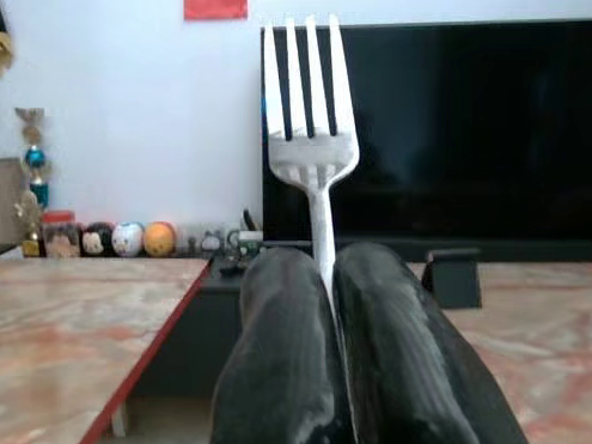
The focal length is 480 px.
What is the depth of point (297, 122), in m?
0.13
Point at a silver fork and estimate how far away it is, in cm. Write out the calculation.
Location: (311, 163)
Edge pixels: (270, 159), (358, 154)
Span in pixels = √((358 - 270)² + (159 - 154)²) = 88 px
Physical span ≈ 2.3 cm
Distance = focal length × physical span / span in pixels = 480 × 2.3 / 88 = 12.5 cm
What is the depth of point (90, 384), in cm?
48.5
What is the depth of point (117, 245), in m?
1.59
